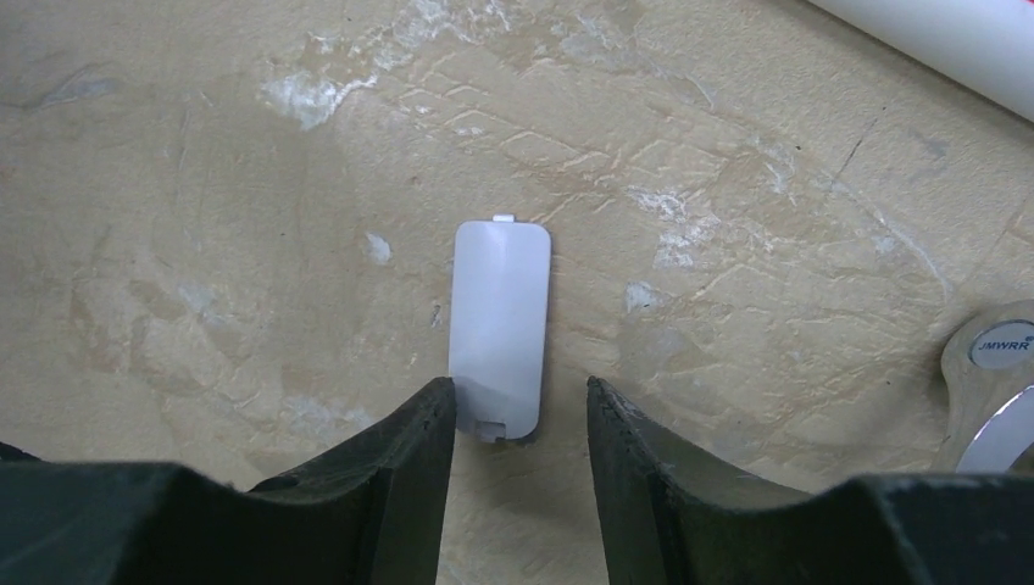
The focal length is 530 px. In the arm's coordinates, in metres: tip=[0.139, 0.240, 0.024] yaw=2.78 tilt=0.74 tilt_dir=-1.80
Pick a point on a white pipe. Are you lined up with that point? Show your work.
White pipe: pixel (967, 37)
Spot straight below the gripper: (520, 391)
Error right in the image: about 0.102 m
Error up in the image: about 0.088 m
Image right, in the arm's axes = (cos(yaw), sin(yaw)) = (cos(2.78), sin(2.78)) = (-0.935, 0.354)
Image up, in the arm's axes = (-sin(yaw), cos(yaw)) = (-0.354, -0.935)
Move = error right * image right + error up * image up = 0.102 * (-0.935, 0.354) + 0.088 * (-0.354, -0.935) = (-0.127, -0.046) m
Target = tip + move = (0.139, 0.240) + (-0.127, -0.046) = (0.012, 0.194) m
Distance to move = sqrt((-0.127)^2 + (-0.046)^2) = 0.135 m
Lined up (within 0.02 m)? 0.135 >= 0.02, so no
